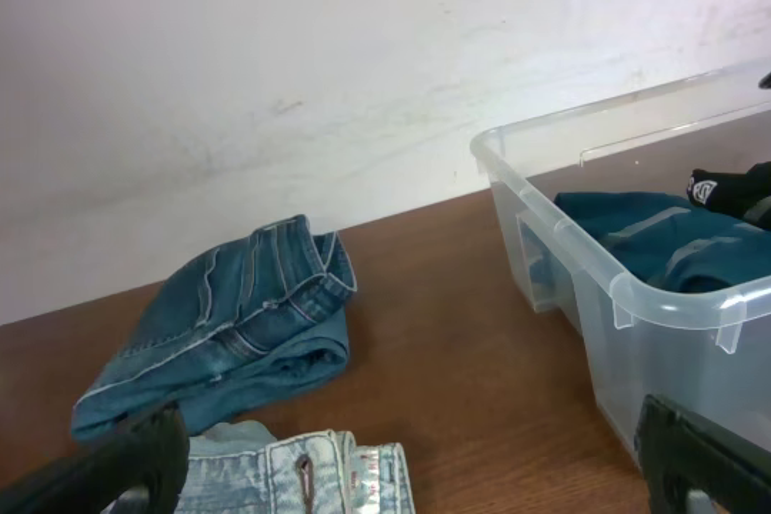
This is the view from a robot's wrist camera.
### how far till the fingertips are even with the teal garment at (691,250)
In mm, please. No need to be exact.
179

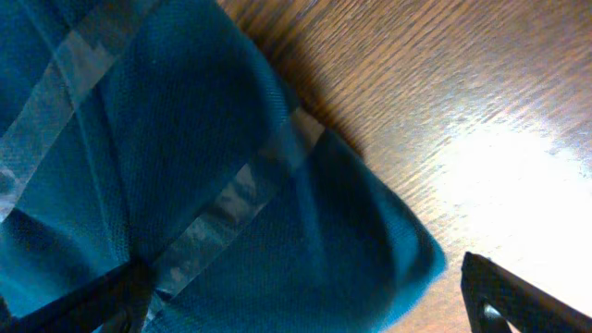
### how far till the fingertips are even with the teal garment at (329,266)
In mm, please. No need to be exact.
27

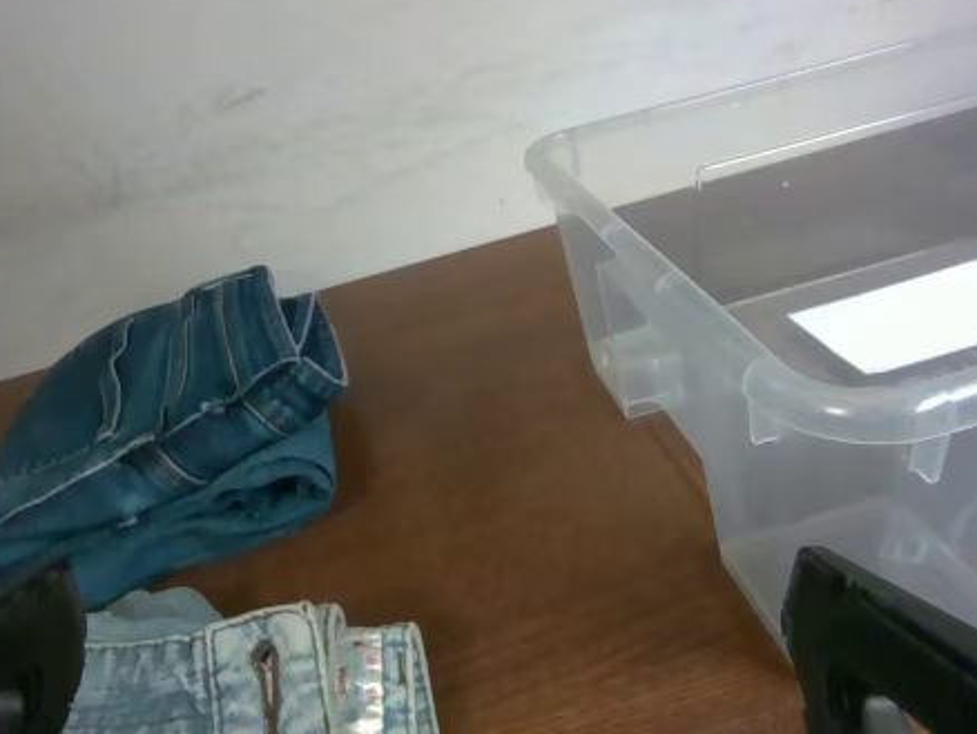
### how far till the fingertips are even with the container at (761,199)
In mm, please. No need to be exact.
338

